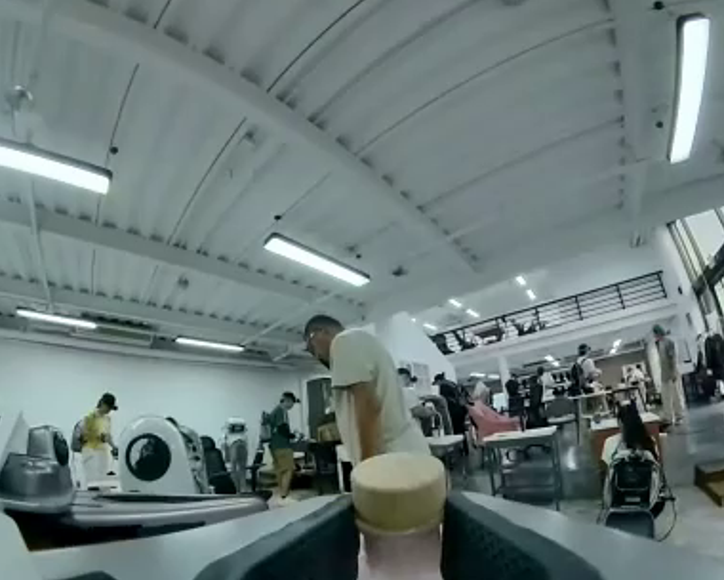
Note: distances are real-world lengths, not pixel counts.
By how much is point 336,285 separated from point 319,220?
1.259 metres

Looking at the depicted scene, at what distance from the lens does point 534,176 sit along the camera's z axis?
6.828 feet

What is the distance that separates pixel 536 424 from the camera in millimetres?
2971

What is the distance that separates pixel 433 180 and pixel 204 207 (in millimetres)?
1838

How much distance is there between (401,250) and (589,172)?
76.54 inches

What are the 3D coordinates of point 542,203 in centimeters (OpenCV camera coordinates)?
(162.9, -87.2, 234.6)

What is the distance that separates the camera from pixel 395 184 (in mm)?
2233

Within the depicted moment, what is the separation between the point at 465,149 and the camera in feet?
6.266

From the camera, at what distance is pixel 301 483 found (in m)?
3.756

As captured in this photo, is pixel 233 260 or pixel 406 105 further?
pixel 233 260

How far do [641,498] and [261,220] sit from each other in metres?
3.456

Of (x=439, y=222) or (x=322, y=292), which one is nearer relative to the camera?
(x=439, y=222)

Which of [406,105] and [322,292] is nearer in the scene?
[406,105]

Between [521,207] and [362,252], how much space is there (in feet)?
5.386

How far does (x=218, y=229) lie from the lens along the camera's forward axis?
2.547 meters

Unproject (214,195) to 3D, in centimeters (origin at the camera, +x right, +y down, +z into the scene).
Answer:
(-115.6, -76.1, 217.4)

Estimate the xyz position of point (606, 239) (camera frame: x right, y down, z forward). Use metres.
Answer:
(2.545, -0.659, 2.411)

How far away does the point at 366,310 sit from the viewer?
4252mm

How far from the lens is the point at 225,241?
2.710 meters

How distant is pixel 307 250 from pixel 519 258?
229.7cm

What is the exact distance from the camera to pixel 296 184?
2.172 metres

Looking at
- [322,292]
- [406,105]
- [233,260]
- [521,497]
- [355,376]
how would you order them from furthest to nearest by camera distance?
[322,292] > [233,260] > [521,497] > [406,105] > [355,376]

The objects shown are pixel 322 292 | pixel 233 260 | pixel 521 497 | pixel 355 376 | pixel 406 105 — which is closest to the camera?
pixel 355 376
